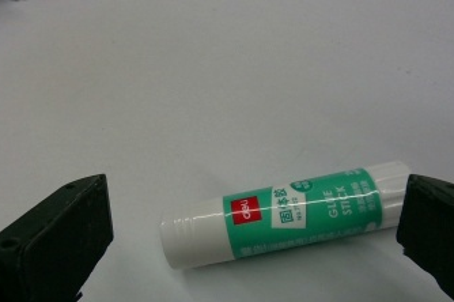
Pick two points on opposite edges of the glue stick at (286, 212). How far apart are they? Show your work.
Actual size ~ 2.4 cm
Endpoints: (281, 185), (294, 247)
Size in the image = sqrt((294 - 281)**2 + (247 - 185)**2) = 63 px
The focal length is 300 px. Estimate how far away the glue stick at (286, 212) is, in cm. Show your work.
Depth = focal length * actual size / size in the image = 300 * 2.4 / 63 = 11.4 cm
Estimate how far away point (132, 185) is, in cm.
15.8
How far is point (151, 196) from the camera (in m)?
0.15
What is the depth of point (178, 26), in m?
0.24
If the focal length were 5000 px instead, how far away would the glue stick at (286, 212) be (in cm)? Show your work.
Depth = focal length * actual size / size in the image = 5000 * 2.4 / 63 = 190.5 cm
